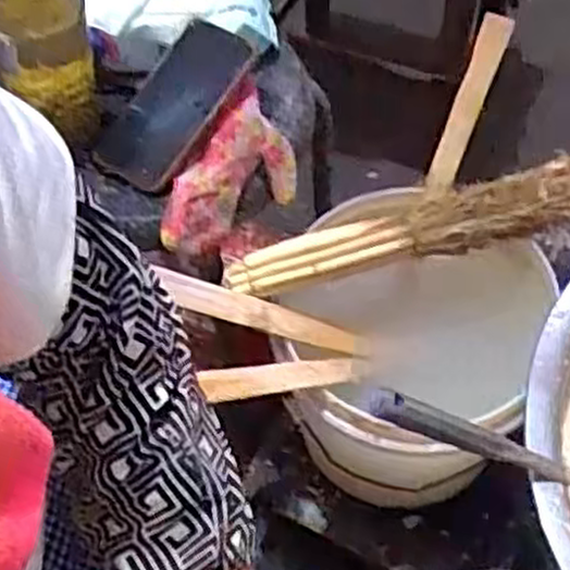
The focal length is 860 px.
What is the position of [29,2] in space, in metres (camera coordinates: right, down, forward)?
(-0.212, -0.234, 0.721)

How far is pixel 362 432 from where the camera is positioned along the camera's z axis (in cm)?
72.8

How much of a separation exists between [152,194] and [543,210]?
0.348 m

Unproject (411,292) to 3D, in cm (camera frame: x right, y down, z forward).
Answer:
(12.1, 0.7, 82.5)

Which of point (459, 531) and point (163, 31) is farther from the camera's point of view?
point (459, 531)

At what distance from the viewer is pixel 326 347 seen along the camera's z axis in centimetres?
78.2

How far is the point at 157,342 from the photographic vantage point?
425 mm

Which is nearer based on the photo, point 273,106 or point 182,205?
point 182,205

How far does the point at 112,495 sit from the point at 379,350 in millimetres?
442

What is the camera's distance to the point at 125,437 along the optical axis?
0.418 metres

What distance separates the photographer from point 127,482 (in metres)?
0.424

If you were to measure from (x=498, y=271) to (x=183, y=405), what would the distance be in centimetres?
45.3

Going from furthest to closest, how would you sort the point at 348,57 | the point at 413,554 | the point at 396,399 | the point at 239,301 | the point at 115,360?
the point at 348,57 > the point at 413,554 > the point at 239,301 > the point at 396,399 > the point at 115,360

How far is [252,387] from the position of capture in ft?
2.093

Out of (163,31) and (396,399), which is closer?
(396,399)

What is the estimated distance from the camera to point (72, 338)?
391 mm

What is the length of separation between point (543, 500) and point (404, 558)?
0.903 feet

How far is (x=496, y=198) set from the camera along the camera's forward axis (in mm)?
780

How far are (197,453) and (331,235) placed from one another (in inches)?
14.92

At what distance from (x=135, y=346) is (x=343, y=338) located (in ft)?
1.334

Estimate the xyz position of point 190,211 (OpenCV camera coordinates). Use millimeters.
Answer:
(-78, -61, 714)

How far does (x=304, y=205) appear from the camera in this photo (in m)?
0.965

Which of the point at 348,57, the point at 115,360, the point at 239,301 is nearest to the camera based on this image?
the point at 115,360
